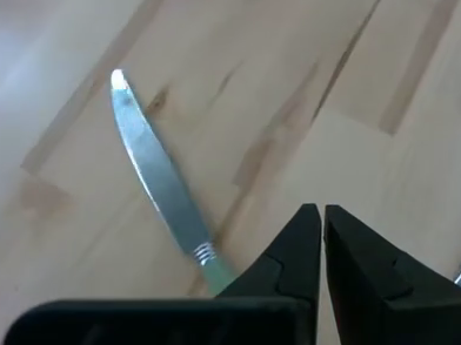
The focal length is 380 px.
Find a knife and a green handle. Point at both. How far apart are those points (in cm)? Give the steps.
Knife: pixel (161, 181), depth ≈ 20.3 cm
Green handle: pixel (219, 275), depth ≈ 18.8 cm
Difference across the image ≈ 5.6 cm
Depth difference = 20.3 − 18.8 = 1.5 cm
Straight-line distance = √(difference across the image² + depth difference²) = √(5.6² + 1.5²) = 5.8 cm
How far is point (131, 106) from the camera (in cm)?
21.6
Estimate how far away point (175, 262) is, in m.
0.192
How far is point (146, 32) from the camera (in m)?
0.230
